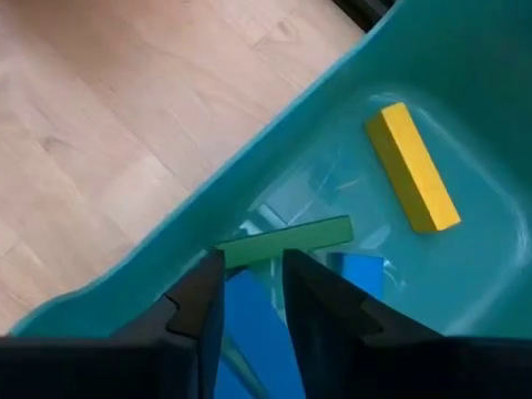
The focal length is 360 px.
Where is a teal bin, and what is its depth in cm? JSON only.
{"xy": [467, 59], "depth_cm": 18.7}
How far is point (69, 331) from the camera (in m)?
0.133
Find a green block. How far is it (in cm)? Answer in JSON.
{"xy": [324, 233], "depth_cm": 19.9}
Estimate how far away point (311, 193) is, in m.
0.222
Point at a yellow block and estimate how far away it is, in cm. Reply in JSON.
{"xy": [430, 210], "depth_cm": 19.9}
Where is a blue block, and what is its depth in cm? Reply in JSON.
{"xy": [255, 327], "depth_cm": 20.1}
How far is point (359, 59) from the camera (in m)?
0.165
